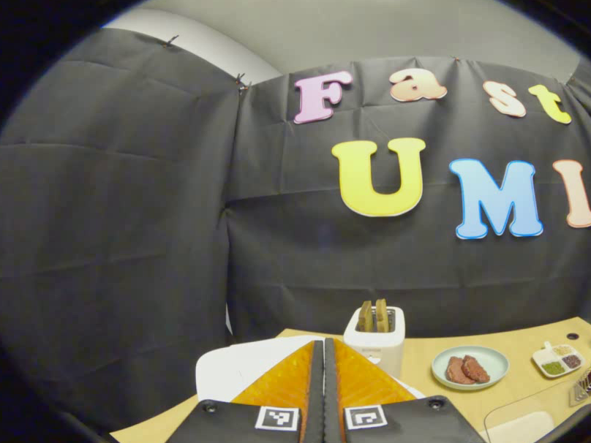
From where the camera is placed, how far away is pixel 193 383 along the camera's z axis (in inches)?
27.45

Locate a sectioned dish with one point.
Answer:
(556, 361)

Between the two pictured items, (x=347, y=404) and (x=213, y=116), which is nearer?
(x=347, y=404)

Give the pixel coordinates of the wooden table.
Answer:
(508, 403)

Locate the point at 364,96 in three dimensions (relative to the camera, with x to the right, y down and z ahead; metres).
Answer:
(0.283, -0.633, 0.856)

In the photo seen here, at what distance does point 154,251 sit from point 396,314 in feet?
2.669

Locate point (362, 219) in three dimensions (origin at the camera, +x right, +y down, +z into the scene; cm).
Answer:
(23.1, -0.9, 78.4)

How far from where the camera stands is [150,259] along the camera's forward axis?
2.332 feet

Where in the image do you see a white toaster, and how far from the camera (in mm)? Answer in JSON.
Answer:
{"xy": [374, 335], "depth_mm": 415}

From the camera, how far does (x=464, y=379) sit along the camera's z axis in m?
0.300

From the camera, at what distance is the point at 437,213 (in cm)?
67.1

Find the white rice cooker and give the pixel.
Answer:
(238, 363)

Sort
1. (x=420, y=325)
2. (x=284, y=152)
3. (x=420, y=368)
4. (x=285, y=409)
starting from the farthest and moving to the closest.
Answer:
(x=284, y=152), (x=420, y=325), (x=420, y=368), (x=285, y=409)

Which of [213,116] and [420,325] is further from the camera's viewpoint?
[213,116]

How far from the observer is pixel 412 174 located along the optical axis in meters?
0.713

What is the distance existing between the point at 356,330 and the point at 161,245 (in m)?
0.727

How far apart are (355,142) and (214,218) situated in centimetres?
69.3

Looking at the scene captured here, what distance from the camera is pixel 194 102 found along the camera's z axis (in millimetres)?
908

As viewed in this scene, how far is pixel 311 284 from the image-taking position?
84.6 centimetres

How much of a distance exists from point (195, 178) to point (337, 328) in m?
0.907

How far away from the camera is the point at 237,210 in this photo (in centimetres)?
103.0
